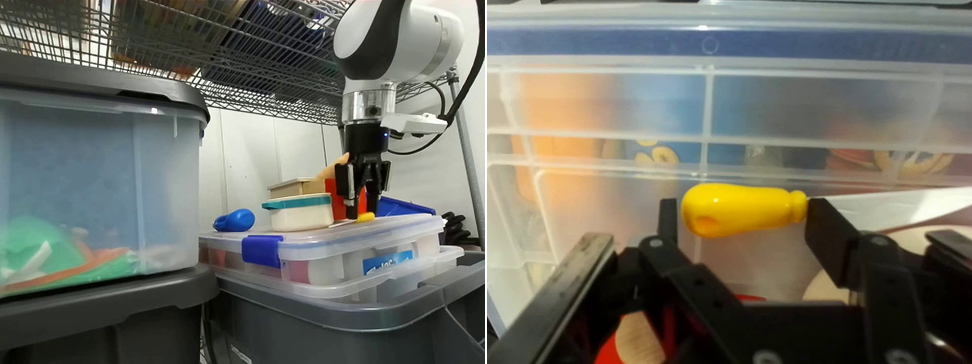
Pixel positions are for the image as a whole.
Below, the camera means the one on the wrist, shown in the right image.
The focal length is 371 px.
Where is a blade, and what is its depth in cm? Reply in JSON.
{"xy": [913, 204], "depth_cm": 16.8}
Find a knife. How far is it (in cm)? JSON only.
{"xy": [782, 208], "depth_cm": 16.0}
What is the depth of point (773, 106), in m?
0.151
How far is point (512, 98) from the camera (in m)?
0.156
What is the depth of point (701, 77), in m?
0.146
